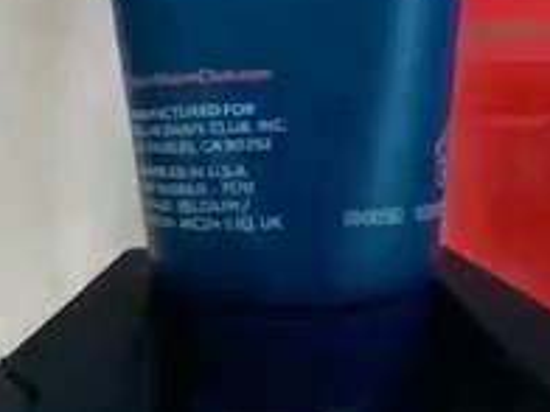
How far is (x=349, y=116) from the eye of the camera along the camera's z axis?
0.258ft

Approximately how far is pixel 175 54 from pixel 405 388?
0.126 feet

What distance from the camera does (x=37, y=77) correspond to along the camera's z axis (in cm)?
22.6

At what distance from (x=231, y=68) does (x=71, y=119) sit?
6.18 inches

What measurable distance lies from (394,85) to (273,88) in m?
0.011

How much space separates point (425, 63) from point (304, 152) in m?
0.013

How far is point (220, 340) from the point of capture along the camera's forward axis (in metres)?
0.084

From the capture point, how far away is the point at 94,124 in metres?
0.226

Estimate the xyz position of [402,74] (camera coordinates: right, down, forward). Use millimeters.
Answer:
(11, -11, 79)

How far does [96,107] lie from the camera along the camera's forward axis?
22.5 cm

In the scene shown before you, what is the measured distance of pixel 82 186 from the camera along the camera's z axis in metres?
0.228

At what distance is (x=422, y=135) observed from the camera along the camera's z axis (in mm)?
83

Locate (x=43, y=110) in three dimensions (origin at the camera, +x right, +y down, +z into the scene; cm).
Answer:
(-5.9, -2.4, 22.6)

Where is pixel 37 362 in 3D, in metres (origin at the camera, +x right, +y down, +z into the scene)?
(-0.020, 0.013, 0.075)

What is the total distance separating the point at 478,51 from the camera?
0.161 meters

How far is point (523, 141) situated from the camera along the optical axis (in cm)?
21.5
